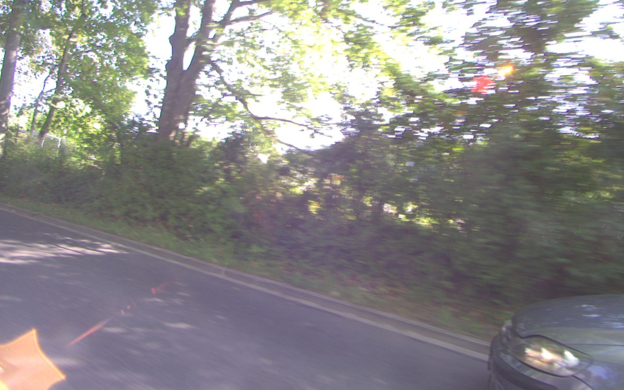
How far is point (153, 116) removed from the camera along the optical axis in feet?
33.3

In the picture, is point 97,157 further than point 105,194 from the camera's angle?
Yes

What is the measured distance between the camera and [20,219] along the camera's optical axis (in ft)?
29.1

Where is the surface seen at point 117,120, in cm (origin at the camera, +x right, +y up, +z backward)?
(-496, 183, -1000)

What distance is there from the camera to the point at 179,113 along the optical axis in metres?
9.27

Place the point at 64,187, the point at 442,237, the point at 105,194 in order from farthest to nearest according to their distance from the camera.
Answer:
1. the point at 64,187
2. the point at 105,194
3. the point at 442,237

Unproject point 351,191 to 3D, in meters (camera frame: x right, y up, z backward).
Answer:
(0.69, 0.06, -6.90)

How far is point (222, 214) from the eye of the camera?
7.62 meters

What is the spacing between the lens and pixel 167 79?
933 centimetres

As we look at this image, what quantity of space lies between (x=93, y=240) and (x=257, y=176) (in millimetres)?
3391

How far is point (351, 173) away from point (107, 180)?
6501mm

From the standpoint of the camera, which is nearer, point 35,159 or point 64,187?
point 64,187

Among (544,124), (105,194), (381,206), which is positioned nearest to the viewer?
(544,124)

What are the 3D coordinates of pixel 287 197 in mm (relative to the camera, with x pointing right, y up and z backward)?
(-485, -56, -7660)

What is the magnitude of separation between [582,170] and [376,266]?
10.7 ft

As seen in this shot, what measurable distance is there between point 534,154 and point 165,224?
7.09m

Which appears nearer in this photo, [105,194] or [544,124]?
[544,124]

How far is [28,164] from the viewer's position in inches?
460

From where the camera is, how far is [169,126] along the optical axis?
30.3 ft

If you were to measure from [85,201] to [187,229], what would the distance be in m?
3.88

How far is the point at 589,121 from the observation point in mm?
5085

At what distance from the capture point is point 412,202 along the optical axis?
275 inches

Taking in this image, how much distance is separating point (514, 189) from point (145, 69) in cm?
840
